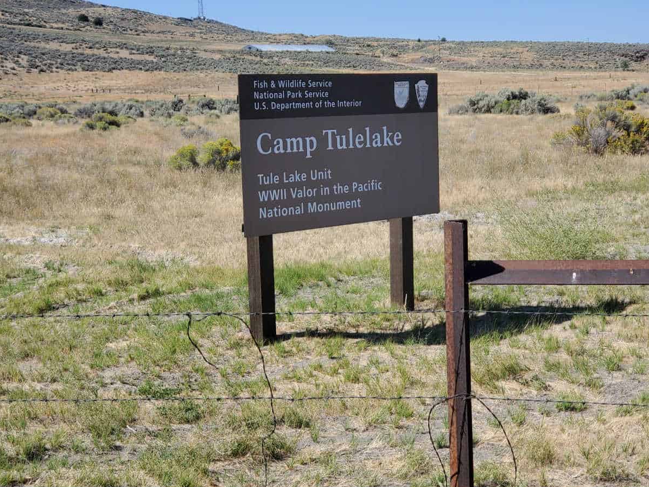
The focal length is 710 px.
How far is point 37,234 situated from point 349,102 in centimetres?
722

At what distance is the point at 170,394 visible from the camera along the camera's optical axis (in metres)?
5.10

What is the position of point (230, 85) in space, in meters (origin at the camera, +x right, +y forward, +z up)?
(-9.18, 69.62, 15.39)

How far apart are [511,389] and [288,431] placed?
1627 mm

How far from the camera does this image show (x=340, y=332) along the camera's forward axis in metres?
6.49

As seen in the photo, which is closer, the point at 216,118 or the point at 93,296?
the point at 93,296

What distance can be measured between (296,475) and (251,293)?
2538mm

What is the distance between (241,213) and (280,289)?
512cm

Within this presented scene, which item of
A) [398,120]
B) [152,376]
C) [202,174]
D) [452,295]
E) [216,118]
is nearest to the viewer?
[452,295]

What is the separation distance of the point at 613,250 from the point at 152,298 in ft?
18.3

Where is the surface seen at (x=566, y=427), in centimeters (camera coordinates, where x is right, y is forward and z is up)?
(147, 436, -112)

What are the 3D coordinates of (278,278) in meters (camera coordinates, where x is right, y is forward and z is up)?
(-0.53, 8.30, -0.40)

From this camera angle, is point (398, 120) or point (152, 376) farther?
point (398, 120)

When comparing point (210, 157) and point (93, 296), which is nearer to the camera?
point (93, 296)

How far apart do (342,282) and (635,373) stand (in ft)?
12.2

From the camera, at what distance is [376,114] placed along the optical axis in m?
6.49

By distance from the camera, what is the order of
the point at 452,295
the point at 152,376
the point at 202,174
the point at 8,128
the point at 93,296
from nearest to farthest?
1. the point at 452,295
2. the point at 152,376
3. the point at 93,296
4. the point at 202,174
5. the point at 8,128

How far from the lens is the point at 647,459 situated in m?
3.95

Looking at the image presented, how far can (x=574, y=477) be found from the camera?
12.6 feet

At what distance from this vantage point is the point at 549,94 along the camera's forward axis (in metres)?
42.9

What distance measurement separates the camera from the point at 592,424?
4.37 metres

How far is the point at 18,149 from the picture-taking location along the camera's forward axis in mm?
19307

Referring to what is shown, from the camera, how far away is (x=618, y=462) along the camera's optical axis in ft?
13.0
